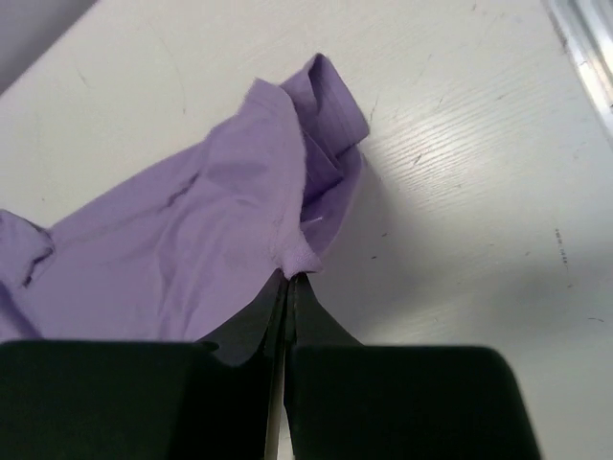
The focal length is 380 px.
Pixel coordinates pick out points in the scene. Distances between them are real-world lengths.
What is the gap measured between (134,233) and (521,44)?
0.405 meters

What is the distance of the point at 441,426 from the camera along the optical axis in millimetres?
30

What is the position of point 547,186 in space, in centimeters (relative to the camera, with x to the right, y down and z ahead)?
(17.8, -3.7, 27.5)

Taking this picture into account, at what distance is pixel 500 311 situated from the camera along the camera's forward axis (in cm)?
29.4

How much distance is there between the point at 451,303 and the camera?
30.8cm

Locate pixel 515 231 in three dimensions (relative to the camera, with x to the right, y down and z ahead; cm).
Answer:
(16.0, -0.3, 28.5)

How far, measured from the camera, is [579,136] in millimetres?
265

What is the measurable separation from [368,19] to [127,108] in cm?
28.6

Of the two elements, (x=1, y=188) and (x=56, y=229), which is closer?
(x=56, y=229)

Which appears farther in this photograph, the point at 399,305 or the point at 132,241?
the point at 132,241

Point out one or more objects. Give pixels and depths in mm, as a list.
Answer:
- folded cuff (330, 109): 313 mm

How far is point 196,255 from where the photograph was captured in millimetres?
369

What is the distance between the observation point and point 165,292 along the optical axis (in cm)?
39.5

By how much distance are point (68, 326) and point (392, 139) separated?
44.9cm

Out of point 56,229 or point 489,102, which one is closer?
point 489,102

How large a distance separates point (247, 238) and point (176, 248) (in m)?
0.102

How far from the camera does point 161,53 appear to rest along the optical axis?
0.406m

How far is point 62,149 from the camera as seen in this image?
18.94 inches
